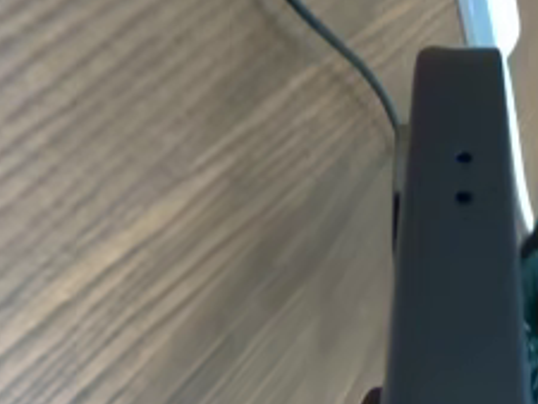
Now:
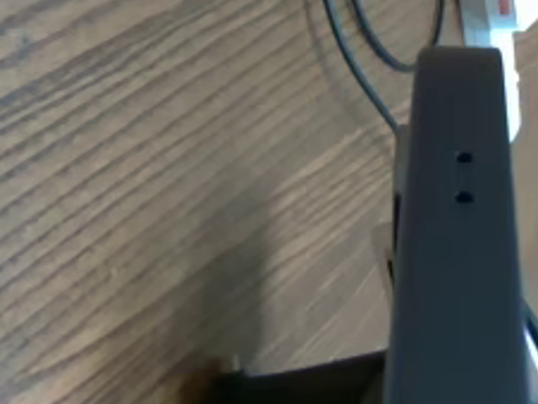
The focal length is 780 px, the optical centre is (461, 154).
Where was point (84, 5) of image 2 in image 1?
out of view
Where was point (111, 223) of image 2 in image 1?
out of view
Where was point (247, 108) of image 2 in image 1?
[143, 66]
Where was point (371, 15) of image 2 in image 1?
out of view
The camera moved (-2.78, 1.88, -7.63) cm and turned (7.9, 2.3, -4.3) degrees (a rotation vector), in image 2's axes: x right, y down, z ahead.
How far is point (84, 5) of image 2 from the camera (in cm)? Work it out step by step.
Match in image 1: out of view, so can't triangulate
Estimated depth ≈ 26.8 cm
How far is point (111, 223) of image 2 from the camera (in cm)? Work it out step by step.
Match in image 1: out of view, so can't triangulate
Estimated depth ≈ 28.2 cm
